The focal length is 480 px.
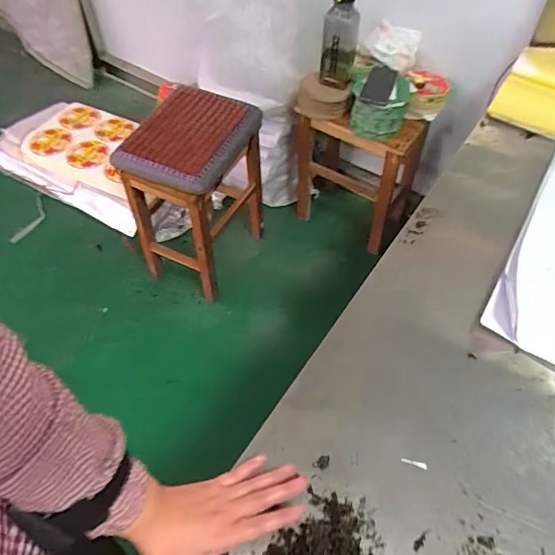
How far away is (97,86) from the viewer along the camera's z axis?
2092mm

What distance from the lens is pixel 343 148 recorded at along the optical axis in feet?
5.635

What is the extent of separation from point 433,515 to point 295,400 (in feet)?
0.695

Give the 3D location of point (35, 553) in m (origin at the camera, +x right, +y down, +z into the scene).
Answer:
(-0.266, 0.306, 0.541)

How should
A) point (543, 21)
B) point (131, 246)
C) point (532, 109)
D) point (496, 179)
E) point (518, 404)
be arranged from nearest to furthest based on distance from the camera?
point (518, 404) < point (496, 179) < point (532, 109) < point (543, 21) < point (131, 246)

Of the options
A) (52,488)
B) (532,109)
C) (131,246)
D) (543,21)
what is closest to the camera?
(52,488)

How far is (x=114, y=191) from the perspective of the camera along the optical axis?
154.6cm

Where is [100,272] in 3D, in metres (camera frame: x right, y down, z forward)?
(-0.547, -0.014, 1.551)

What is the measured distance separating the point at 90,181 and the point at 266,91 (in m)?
0.614

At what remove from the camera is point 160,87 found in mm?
2003

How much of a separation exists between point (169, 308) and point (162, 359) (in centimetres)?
15.8

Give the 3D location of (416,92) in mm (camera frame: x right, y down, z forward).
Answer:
(393, -521, 1360)

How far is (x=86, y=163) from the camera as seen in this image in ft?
5.185

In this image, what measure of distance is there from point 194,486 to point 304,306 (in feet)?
3.343

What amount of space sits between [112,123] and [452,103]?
109.2cm

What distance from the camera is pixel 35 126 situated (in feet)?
5.768

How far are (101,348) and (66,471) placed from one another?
3.620ft

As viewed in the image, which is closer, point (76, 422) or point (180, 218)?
point (76, 422)

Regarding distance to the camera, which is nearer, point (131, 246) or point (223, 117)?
point (223, 117)

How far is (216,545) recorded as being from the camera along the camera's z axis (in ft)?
1.555

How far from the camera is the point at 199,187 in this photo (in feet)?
3.717

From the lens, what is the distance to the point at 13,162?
169.4cm

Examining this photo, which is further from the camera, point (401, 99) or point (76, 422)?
point (401, 99)
